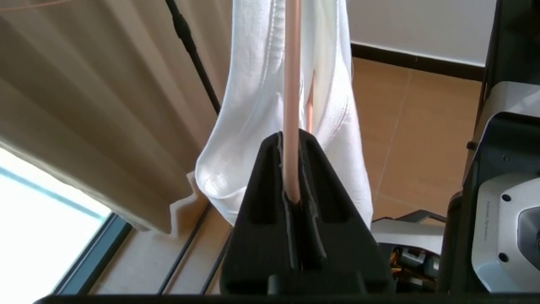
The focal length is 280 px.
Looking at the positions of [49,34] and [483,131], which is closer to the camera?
[483,131]

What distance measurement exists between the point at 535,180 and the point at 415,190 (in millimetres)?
1033

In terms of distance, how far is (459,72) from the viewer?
1.515m

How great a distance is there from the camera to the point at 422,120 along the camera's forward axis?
1425 mm

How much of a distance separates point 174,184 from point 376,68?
4.429ft

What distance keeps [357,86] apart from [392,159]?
51.2 cm

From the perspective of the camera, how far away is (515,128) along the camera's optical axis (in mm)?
330

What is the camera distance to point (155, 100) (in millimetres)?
921

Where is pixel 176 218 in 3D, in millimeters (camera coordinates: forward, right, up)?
(1295, -425, -310)

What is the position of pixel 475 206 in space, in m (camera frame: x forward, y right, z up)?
(0.297, 0.229, -0.059)

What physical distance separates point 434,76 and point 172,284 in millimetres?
1737

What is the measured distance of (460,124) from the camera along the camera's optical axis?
54.15 inches

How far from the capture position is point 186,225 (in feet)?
4.165

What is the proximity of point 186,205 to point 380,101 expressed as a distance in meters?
1.180

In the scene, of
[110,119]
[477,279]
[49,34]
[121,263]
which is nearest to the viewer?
[477,279]

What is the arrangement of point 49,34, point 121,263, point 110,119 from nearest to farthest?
point 49,34 < point 110,119 < point 121,263

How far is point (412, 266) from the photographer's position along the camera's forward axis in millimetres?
914

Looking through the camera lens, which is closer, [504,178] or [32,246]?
[504,178]

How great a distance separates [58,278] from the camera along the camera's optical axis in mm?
1198

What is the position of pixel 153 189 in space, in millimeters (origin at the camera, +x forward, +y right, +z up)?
(1131, -465, -152)

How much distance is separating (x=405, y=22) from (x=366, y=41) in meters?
0.230

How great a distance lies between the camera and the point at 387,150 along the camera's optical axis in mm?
1365

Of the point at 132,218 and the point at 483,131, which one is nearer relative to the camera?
the point at 483,131
